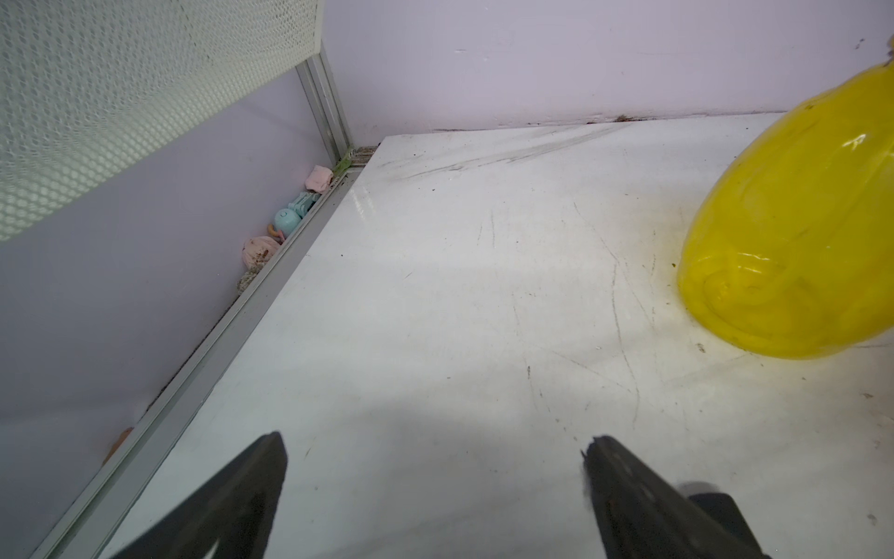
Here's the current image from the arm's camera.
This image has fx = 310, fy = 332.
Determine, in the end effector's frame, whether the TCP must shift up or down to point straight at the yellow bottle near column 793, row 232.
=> Up.
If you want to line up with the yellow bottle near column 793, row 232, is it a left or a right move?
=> Right.
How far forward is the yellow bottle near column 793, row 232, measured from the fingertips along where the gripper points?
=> Approx. 0.063 m.
